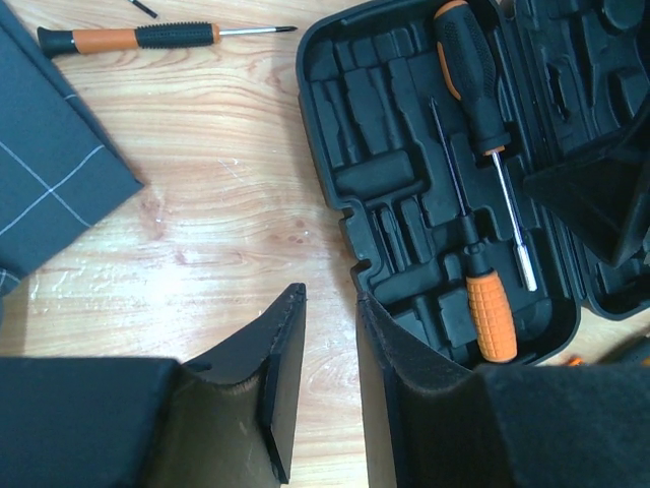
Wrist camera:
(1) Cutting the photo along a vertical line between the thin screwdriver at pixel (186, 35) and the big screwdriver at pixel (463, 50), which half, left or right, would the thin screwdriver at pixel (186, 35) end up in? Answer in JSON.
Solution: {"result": "left"}
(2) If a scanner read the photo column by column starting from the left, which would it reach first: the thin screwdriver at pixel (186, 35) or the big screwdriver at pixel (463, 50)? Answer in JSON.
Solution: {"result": "the thin screwdriver"}
